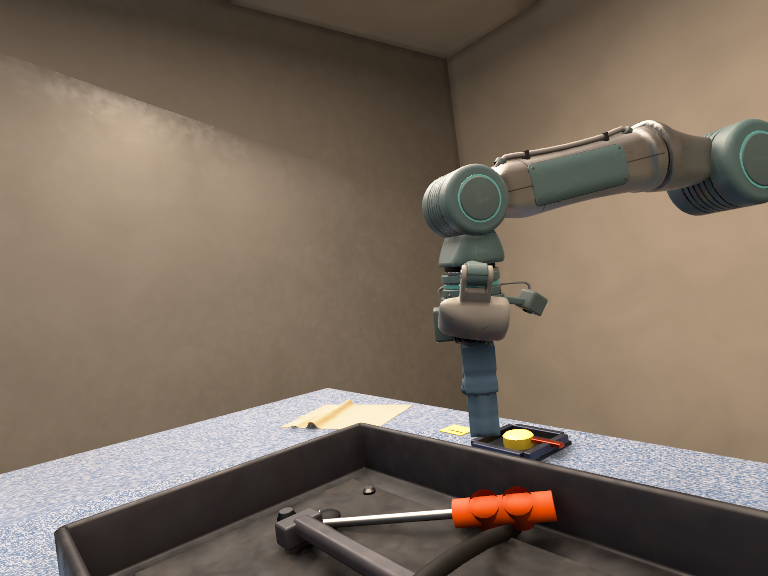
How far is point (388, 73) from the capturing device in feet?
9.02

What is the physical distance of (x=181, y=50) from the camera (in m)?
2.06

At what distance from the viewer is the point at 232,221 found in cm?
214.2

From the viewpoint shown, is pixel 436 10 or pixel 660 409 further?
pixel 436 10

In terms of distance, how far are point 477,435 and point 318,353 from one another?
1.86 metres

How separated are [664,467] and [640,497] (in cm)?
30.1

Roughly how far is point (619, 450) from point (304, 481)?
54.2 centimetres

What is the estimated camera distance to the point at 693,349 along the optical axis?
2114 mm

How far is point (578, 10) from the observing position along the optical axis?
2.36m

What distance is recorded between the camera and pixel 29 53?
5.701 feet

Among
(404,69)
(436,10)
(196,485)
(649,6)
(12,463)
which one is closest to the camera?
(196,485)

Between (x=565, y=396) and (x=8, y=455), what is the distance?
2429 mm

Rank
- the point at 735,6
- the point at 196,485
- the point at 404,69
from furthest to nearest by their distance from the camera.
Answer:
the point at 404,69, the point at 735,6, the point at 196,485

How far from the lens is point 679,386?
2174 mm

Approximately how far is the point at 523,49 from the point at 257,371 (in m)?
2.14

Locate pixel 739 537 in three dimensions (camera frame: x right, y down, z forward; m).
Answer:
(0.327, 0.230, 0.452)

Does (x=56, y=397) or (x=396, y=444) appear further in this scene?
(x=56, y=397)

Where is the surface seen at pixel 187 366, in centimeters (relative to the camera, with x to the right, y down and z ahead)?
(-79.3, 31.7, 198.5)

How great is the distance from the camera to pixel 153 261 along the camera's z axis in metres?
1.94

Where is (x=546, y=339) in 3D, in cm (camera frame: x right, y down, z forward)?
(88.8, 28.2, 268.7)

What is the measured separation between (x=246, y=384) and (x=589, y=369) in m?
1.69

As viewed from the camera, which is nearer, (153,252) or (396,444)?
(396,444)

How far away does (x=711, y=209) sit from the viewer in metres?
0.65
